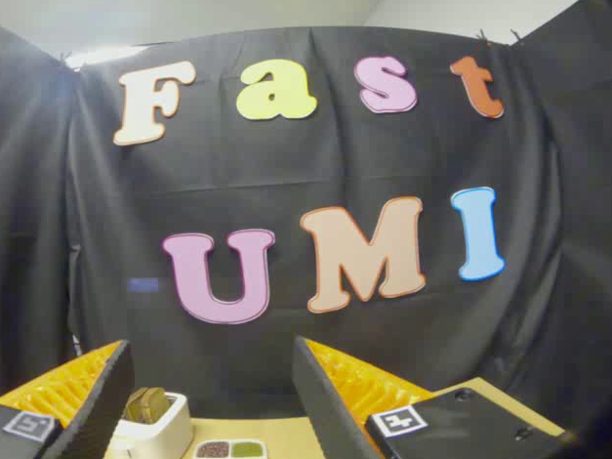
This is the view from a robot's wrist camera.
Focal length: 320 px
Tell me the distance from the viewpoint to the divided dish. 492 millimeters
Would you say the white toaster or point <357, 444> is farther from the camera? the white toaster
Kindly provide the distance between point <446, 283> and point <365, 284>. 268 millimeters
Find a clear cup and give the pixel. no clear cup in view
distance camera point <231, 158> 832 millimeters
